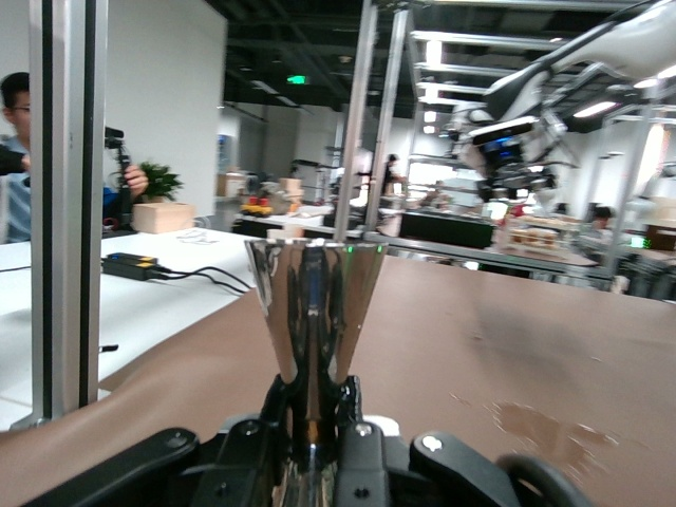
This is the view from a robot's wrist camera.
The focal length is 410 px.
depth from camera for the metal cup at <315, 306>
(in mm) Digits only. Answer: 111
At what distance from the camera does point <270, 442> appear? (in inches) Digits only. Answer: 4.7
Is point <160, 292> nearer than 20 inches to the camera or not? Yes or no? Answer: no
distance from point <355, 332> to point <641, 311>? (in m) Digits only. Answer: 1.343
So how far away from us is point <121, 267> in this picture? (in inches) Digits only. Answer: 34.9
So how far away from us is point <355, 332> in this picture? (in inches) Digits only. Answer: 4.6
